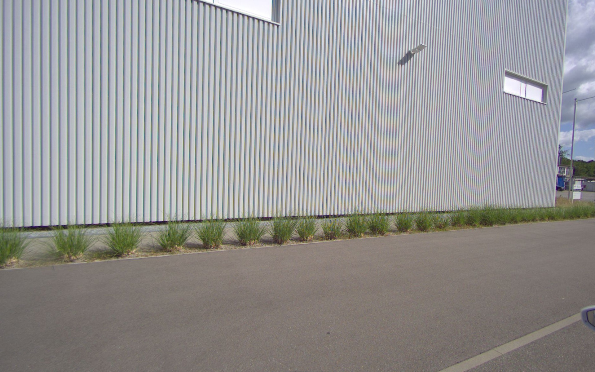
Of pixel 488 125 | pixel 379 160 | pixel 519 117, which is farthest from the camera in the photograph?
pixel 519 117

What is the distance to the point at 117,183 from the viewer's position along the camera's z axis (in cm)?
714

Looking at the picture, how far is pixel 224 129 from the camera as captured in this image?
27.1 feet

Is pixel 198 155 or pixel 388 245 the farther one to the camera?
pixel 198 155

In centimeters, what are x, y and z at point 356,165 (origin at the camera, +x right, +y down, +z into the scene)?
(195, -75, 1057)

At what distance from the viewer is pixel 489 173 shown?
47.8ft

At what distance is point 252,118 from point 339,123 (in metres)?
3.07

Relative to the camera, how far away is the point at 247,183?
869cm

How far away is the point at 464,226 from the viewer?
9.59 m

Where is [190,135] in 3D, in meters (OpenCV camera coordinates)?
(-2.82, -1.31, 7.87)

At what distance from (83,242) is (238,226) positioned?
2.60 m

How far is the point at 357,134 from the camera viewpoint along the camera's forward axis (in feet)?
34.6

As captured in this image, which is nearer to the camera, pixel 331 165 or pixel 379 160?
pixel 331 165

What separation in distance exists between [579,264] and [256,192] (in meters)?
7.42

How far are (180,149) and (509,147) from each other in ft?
51.1

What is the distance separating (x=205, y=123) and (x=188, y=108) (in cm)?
55

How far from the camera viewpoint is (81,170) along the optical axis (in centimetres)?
683

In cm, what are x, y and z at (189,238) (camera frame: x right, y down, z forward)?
(-225, 97, 621)

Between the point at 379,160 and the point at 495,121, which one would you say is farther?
the point at 495,121

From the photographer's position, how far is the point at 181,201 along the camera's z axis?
7.84 meters

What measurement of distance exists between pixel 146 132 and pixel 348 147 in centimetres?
613

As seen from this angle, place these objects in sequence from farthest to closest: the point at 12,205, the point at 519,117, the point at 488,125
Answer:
the point at 519,117 → the point at 488,125 → the point at 12,205

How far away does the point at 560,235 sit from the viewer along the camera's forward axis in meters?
8.81
